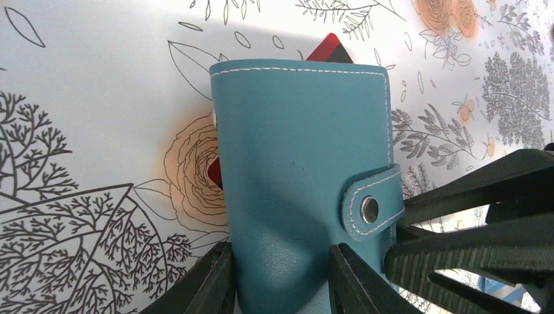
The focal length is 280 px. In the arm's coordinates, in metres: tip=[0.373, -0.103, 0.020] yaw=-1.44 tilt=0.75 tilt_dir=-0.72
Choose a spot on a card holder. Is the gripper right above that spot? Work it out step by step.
Card holder: at (302, 110)
Spot straight below the gripper: (283, 258)
Error right in the picture ~ 0.000 m
Error up in the picture ~ 0.047 m
Picture right, in the arm's axes = (cos(yaw), sin(yaw)) = (cos(-1.44), sin(-1.44)) = (0.130, -0.991)
Picture up, in the arm's axes = (-sin(yaw), cos(yaw)) = (0.991, 0.130)
Move = error right * picture right + error up * picture up = 0.000 * (0.130, -0.991) + 0.047 * (0.991, 0.130) = (0.047, 0.006) m
New position = tip + move = (0.373, -0.103) + (0.047, 0.006) = (0.420, -0.097) m
Length of the move = sqrt(0.047**2 + 0.006**2) = 0.047 m
Lined up (within 0.02 m)? 0.047 >= 0.02, so no
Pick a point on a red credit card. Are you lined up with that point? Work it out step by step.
Red credit card: at (329, 52)
Spot straight below the gripper: (283, 258)
Error right in the picture ~ 0.035 m
Error up in the picture ~ 0.081 m
Picture right, in the arm's axes = (cos(yaw), sin(yaw)) = (cos(-1.44), sin(-1.44)) = (0.130, -0.991)
Picture up, in the arm's axes = (-sin(yaw), cos(yaw)) = (0.991, 0.130)
Move = error right * picture right + error up * picture up = 0.035 * (0.130, -0.991) + 0.081 * (0.991, 0.130) = (0.085, -0.024) m
New position = tip + move = (0.373, -0.103) + (0.085, -0.024) = (0.458, -0.127) m
Length of the move = sqrt(0.085**2 + (-0.024)**2) = 0.088 m
Lined up (within 0.02 m)? 0.088 >= 0.02, so no
